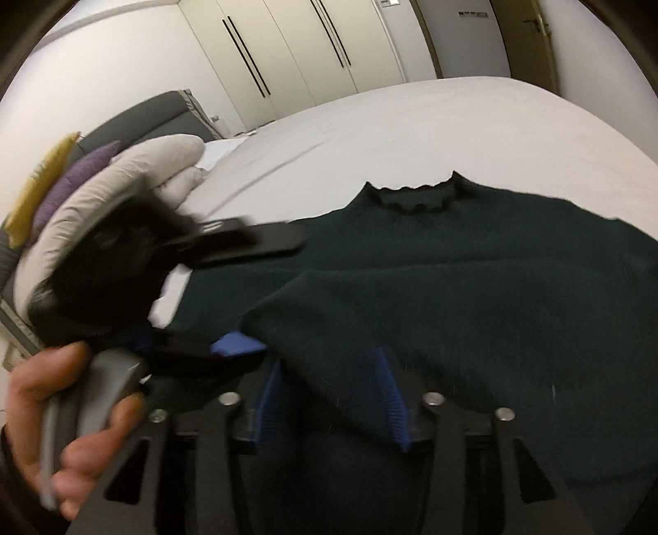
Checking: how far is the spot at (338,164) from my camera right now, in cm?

39.9 centimeters

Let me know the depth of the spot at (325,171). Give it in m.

0.395 meters

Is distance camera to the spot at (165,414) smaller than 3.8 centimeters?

No

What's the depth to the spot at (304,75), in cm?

168.0 centimeters

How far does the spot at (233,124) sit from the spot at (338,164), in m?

2.347 meters

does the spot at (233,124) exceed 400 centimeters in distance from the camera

No

